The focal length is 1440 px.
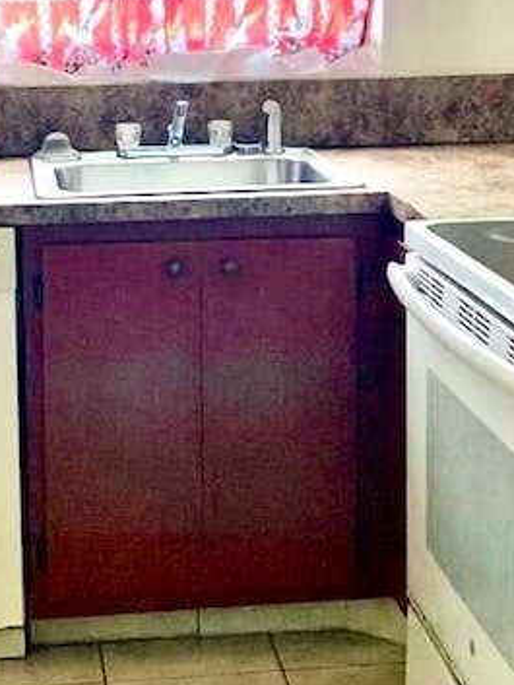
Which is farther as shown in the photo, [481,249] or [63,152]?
[63,152]

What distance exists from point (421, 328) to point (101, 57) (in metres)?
1.14

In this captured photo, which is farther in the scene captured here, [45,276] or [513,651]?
[45,276]

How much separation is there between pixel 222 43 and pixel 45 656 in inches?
52.3

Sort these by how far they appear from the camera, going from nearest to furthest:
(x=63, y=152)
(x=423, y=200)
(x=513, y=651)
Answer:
(x=513, y=651) < (x=423, y=200) < (x=63, y=152)

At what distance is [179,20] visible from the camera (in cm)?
308

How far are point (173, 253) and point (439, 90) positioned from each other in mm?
920

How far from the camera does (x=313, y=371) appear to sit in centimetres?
274

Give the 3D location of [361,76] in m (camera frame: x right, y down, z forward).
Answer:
(0.24, -0.60, 3.20)

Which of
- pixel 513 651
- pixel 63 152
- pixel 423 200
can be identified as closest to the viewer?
pixel 513 651

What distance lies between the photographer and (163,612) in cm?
287

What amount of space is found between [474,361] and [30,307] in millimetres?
989

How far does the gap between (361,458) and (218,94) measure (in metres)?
0.88

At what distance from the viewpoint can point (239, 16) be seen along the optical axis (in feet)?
10.2

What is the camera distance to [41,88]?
10.0ft

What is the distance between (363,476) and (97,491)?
1.67ft

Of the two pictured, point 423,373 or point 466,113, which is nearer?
point 423,373

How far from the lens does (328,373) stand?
274 cm

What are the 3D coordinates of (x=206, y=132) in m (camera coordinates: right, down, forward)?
(-0.11, -0.46, 3.15)

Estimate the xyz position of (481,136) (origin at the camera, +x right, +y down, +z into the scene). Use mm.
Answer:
(511, -467, 3258)

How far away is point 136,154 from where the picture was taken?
303cm

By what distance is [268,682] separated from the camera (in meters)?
2.76

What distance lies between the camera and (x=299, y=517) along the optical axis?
2816 mm
